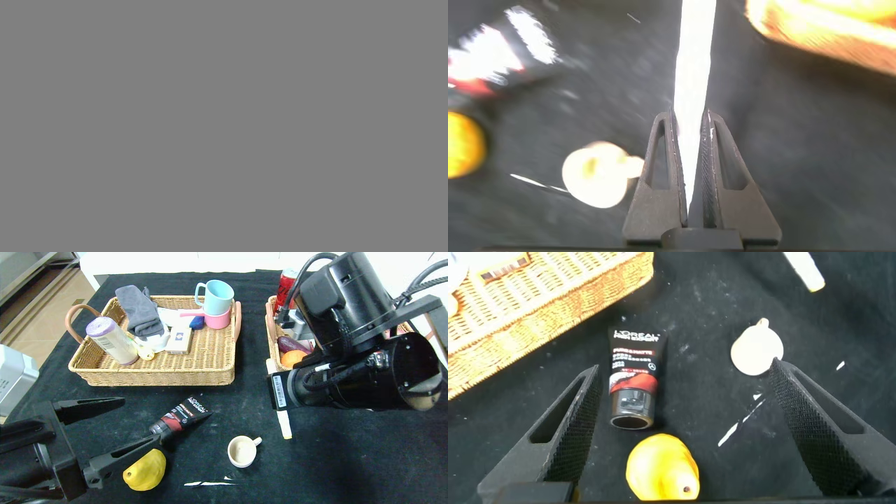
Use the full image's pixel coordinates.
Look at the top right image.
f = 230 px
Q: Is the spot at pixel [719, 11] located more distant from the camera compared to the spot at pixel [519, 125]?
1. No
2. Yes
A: 1.
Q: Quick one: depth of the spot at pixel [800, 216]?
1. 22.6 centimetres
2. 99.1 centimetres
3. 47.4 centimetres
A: 1.
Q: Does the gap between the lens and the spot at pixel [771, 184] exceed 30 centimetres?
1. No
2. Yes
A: 1.
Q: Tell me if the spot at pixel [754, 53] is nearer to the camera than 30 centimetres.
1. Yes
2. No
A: 1.
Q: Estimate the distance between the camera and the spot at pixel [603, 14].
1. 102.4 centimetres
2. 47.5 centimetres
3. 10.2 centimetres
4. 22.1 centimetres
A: 4.
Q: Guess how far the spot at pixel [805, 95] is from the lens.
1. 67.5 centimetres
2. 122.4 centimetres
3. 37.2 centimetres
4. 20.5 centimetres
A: 4.
